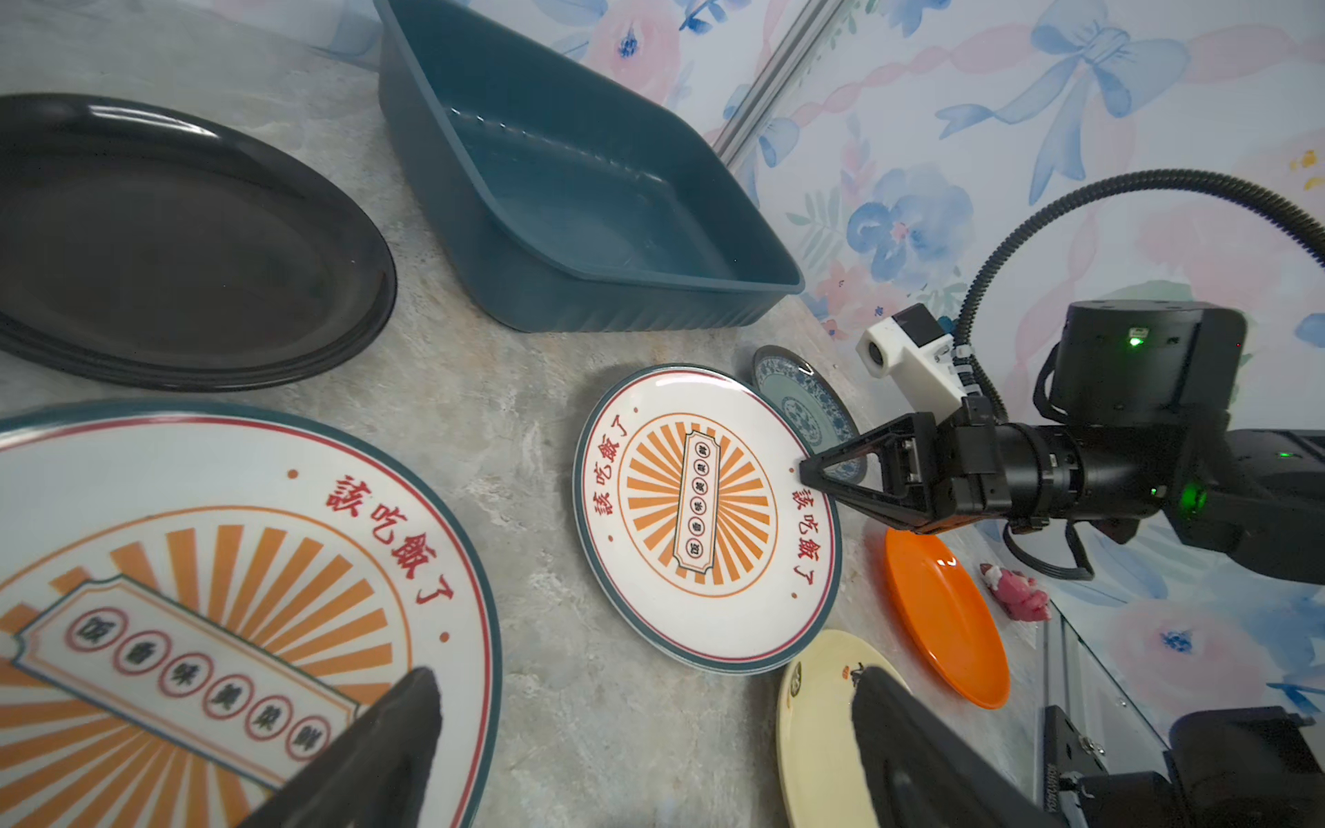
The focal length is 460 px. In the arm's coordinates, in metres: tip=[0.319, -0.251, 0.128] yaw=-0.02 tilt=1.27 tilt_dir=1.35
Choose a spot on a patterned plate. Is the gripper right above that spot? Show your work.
Patterned plate: at (806, 401)
Spot straight below the gripper: (495, 761)
Error right in the picture ≈ 0.257 m
Error up in the picture ≈ 0.310 m
Picture right, in the arm's axes = (cos(yaw), sin(yaw)) = (cos(-0.02), sin(-0.02)) = (1.000, -0.020)
Picture up, in the arm's axes = (-sin(yaw), cos(yaw)) = (0.020, 1.000)
Move = error right × picture right + error up × picture up = 0.257 × (1.000, -0.020) + 0.310 × (0.020, 1.000) = (0.263, 0.305) m
Goal = tip + move = (0.319, -0.251) + (0.263, 0.305) = (0.582, 0.054) m
Length of the move = √(0.263² + 0.305²) = 0.403 m
Lined up (within 0.02 m)? 0.403 ≥ 0.02, so no
